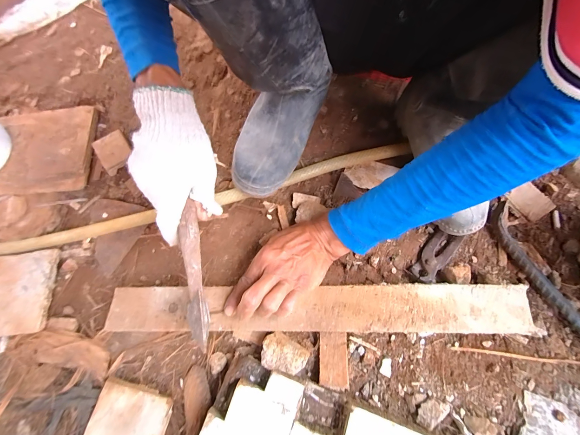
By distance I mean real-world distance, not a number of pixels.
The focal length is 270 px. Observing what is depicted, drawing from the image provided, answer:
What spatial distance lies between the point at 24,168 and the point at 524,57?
68.5 centimetres

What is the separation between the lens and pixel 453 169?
0.802ft

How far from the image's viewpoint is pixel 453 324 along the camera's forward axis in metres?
0.319

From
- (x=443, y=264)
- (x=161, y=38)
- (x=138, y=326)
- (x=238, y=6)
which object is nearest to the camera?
(x=238, y=6)

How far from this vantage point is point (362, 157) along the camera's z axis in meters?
0.438

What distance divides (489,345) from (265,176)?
1.234ft

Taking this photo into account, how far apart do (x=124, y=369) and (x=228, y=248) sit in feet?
0.682

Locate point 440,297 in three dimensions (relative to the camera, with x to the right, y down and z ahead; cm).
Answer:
(18.7, 9.9, 33.0)

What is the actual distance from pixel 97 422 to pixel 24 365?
0.429ft

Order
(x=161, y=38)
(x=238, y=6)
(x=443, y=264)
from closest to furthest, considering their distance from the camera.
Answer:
(x=238, y=6)
(x=161, y=38)
(x=443, y=264)

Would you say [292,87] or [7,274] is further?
[7,274]

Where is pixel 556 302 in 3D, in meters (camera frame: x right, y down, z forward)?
(0.364, 0.116, 0.363)

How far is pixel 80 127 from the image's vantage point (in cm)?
46.5

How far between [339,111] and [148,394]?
20.24 inches

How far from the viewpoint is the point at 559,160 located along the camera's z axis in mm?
211

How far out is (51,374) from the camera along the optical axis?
34.8 cm

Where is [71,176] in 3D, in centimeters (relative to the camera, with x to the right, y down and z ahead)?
(-35.6, -6.6, 43.4)

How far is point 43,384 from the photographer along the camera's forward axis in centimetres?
34.4

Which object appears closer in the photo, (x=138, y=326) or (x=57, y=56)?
(x=138, y=326)

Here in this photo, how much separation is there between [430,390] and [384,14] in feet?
1.469

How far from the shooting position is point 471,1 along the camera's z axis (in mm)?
250

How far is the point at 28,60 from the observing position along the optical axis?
53.0 cm

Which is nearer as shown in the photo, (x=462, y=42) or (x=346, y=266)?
(x=462, y=42)
